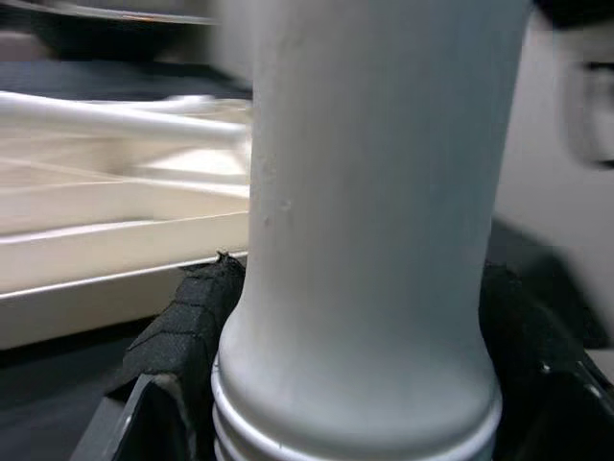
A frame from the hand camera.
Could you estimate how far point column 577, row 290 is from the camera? 377 millimetres
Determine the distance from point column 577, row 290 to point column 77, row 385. 424 millimetres
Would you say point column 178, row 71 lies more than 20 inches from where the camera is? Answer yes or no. yes
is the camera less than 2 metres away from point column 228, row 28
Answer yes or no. yes
